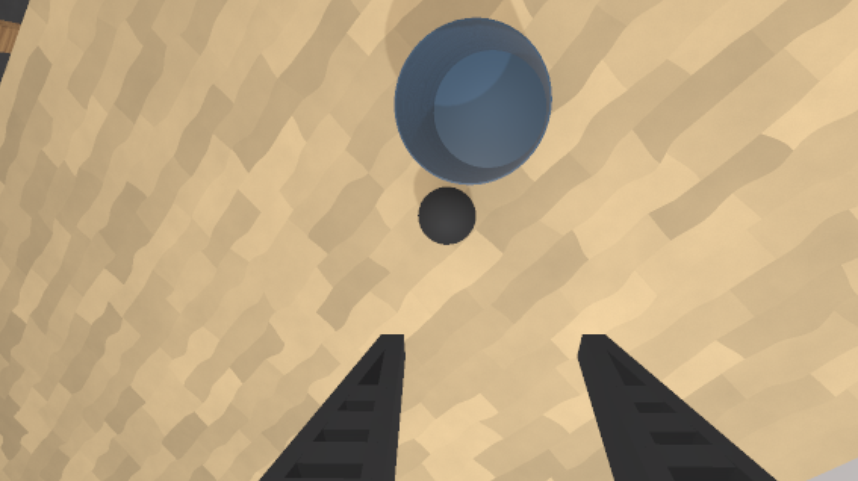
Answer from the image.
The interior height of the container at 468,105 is 7 cm.
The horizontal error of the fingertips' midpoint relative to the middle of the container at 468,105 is 7 cm.
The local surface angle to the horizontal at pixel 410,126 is 89 deg.
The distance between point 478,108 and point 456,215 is 8 cm.
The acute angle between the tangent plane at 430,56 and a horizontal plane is 88 deg.
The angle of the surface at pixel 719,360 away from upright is 90 deg.
